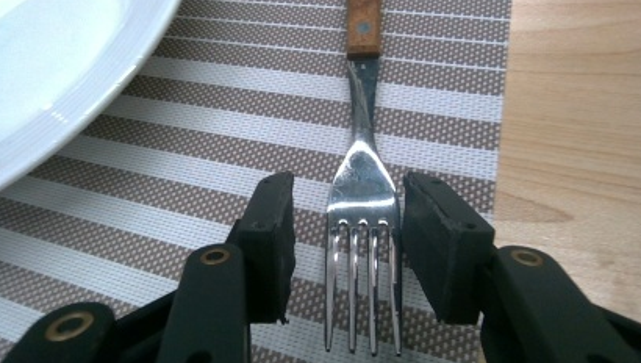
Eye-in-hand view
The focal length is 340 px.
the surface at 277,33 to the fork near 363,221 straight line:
0.100 m
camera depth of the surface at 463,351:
0.096 m
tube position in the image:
not in frame
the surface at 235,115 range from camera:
0.138 m
